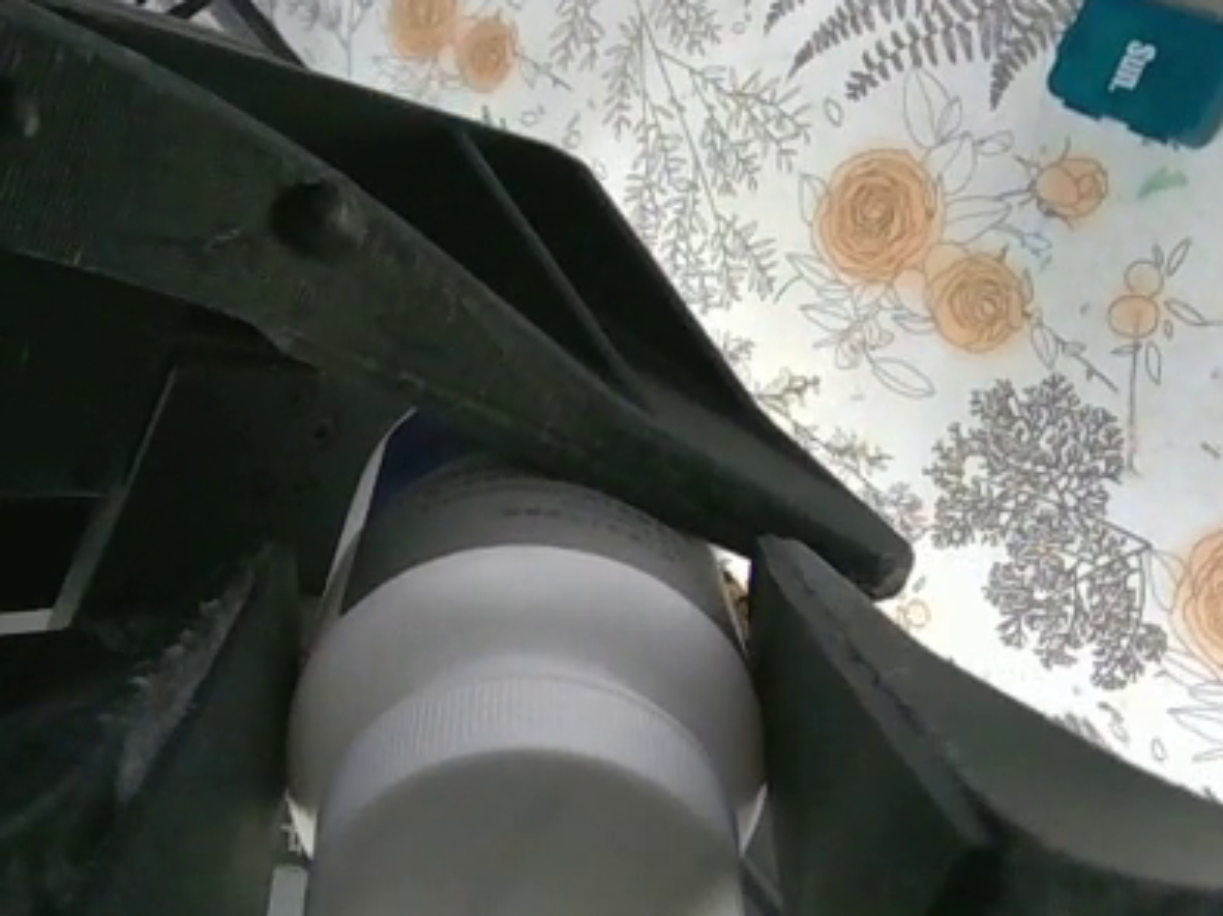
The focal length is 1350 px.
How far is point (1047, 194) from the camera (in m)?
0.364
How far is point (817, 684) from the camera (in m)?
0.097
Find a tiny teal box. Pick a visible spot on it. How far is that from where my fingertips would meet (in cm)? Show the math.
Where the fingertips would meet: pixel (527, 559), depth ≈ 14.9 cm
Tiny teal box: pixel (1156, 60), depth ≈ 32.4 cm
Forward = object depth - fingertip depth = 32.4 - 14.9 = 17.5 cm
Right of the fingertips ≈ 15.2 cm
Down from the fingertips ≈ -9.9 cm
Distance = √(forward² + right² + down²) = √(17.5² + 15.2² + (-9.9)²) = 25.2 cm
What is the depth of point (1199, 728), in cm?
33.5
